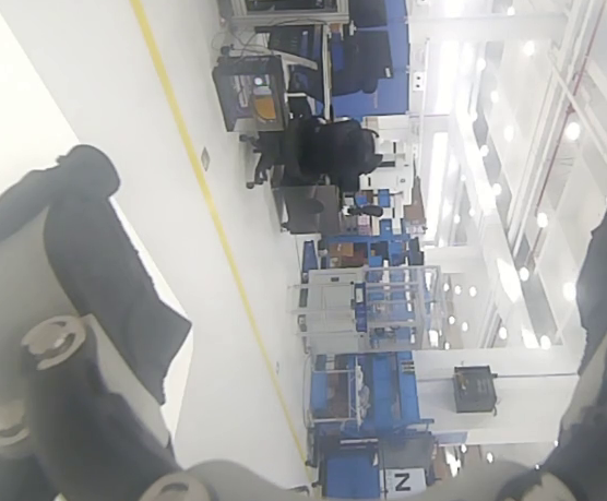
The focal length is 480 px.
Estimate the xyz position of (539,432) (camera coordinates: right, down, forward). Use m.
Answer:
(3.480, 2.579, 7.068)

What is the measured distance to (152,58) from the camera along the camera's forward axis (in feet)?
7.735

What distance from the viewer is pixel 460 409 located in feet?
24.063

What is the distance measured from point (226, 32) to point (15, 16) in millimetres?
2153

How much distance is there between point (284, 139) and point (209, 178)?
3.821 ft

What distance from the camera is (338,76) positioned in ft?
12.646

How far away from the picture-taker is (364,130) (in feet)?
14.127

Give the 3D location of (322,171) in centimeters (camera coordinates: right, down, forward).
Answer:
(21.2, -77.7, 455.3)

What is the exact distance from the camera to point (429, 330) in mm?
7857

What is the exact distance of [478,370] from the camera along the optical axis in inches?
289.31

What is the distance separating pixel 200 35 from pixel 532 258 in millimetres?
6659

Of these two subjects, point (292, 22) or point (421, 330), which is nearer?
point (292, 22)

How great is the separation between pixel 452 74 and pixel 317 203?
3165 mm

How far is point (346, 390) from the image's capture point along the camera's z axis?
24.015ft

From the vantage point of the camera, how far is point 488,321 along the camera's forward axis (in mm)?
8020

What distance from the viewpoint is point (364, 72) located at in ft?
11.273

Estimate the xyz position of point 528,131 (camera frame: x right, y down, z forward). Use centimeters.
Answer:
(356.9, -189.0, 702.0)

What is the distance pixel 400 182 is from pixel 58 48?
14.309ft

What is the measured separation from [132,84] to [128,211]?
55.7 cm
